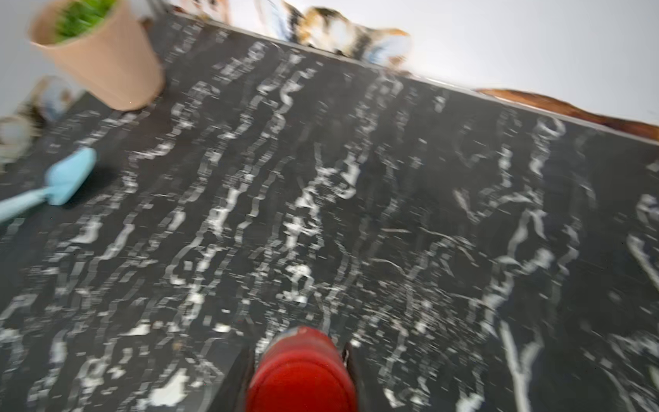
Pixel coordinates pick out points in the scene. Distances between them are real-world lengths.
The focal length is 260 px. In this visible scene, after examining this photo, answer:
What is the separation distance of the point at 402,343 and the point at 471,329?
6.8 centimetres

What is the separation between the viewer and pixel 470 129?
36.7 centimetres

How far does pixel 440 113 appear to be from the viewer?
0.381 meters

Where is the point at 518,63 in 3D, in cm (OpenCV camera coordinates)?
(25.0, -17.7, 38.1)

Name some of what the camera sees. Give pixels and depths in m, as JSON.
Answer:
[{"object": "red paint jar", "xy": [302, 392], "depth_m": 0.070}]

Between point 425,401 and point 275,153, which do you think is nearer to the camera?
point 425,401

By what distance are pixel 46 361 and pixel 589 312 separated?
577 millimetres

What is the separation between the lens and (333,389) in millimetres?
71

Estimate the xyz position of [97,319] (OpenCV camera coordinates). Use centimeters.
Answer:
(-27.7, 12.6, 28.1)

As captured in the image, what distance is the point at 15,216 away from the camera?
0.342 m

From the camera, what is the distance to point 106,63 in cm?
33.4

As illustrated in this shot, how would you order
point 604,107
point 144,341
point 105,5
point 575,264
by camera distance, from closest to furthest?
point 144,341 → point 575,264 → point 105,5 → point 604,107

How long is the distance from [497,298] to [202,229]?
1.117 feet

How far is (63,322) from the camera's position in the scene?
11.05 inches

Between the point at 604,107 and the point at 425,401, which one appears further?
the point at 604,107

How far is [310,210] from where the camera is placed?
32.6cm

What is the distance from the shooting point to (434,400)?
0.801 ft

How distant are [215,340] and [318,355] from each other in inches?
9.83
